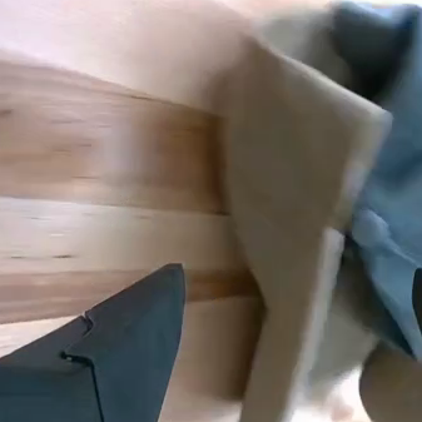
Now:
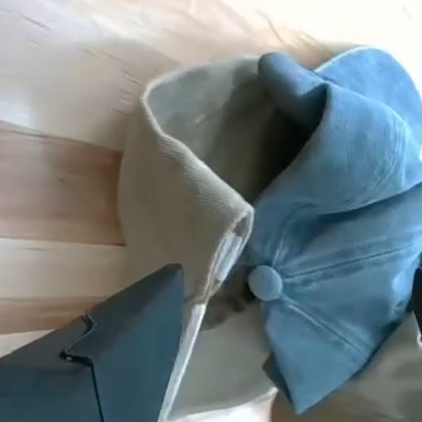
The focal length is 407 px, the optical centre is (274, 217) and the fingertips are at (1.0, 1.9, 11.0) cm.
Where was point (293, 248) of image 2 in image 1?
[389, 190]
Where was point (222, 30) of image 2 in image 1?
out of view
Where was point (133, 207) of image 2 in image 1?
[245, 156]
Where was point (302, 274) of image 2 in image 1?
[401, 217]
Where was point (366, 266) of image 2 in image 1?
out of view
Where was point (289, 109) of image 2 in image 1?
[370, 50]
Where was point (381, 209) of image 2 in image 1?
out of view
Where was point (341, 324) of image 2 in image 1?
out of view
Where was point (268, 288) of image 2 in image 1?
[370, 233]
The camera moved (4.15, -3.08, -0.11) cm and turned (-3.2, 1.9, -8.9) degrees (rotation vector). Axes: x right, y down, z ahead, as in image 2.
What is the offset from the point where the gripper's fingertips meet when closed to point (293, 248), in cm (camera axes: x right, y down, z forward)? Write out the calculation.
In image 1: (389, 190)
Lens distortion: small
With the camera's turn undone = (389, 190) rotated by (3.2, -1.9, 8.9) degrees = (380, 185)
Shift in x = 380 − 293 = 87 px
Pixels from centre = 380 − 274 = 106 px
Depth = (focal length × move right − pixels from centre × move ahead) ÷ shift = (407 × 4.15 − 106 × (-0.11)) ÷ 87 = (1689.05 − (-11.66)) ÷ 87 = 1700.71 ÷ 87 = 19.5 cm
Right of the camera = (x − centre x) × depth ÷ focal length = (293 − 274) × 19.5 ÷ 407 = 0.9 cm
Down from the camera = (y − centre y) × depth ÷ focal length = (248 − 217) × 19.5 ÷ 407 = 1.5 cm
Offset = (right, down, depth) − fingertips = (0.9, 1.5, 19.5) − (1.0, 1.9, 11.0) = (-0.1, -0.4, 8.5) cm
Would closing now pinch that exact spot? no
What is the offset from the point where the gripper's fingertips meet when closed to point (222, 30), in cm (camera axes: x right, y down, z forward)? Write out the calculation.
In image 1: out of view, so can't triangulate
Estimated depth ≈ 18.7 cm
Right of the camera = (x − centre x) × depth ÷ focal length = (222 − 274) × 18.7 ÷ 407 = -2.4 cm
Down from the camera = (y − centre y) × depth ÷ focal length = (30 − 217) × 18.7 ÷ 407 = -8.6 cm
Offset = (right, down, depth) − fingertips = (-2.4, -8.6, 18.7) − (1.0, 1.9, 11.0) = (-3.4, -10.5, 7.7) cm
Would closing now pinch that exact spot? no
